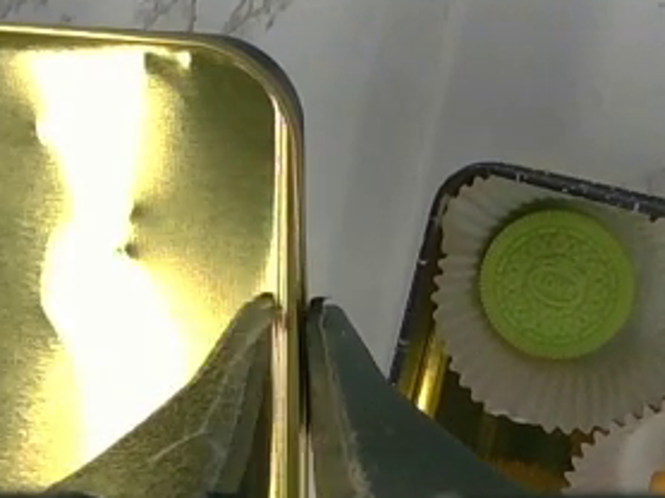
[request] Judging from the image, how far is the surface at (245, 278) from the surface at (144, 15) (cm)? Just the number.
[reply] 18.2
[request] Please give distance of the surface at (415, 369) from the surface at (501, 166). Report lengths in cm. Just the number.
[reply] 6.3
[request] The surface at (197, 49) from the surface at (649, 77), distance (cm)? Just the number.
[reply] 16.4
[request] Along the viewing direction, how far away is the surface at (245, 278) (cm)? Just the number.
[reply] 17.3
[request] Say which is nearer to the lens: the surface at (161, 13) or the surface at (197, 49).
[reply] surface at (197, 49)
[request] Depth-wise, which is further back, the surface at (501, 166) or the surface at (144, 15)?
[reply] surface at (144, 15)
